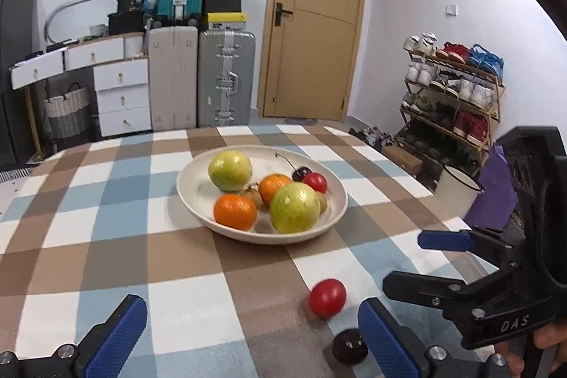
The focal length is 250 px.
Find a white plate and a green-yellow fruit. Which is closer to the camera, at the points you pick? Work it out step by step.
White plate: at (195, 187), depth ≈ 38.7 cm
Green-yellow fruit: at (230, 169), depth ≈ 35.1 cm
Comparison: 35.1 < 38.7
Closer to the camera: green-yellow fruit
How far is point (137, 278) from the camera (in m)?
0.254
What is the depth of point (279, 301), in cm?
25.1
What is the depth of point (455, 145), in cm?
146.9
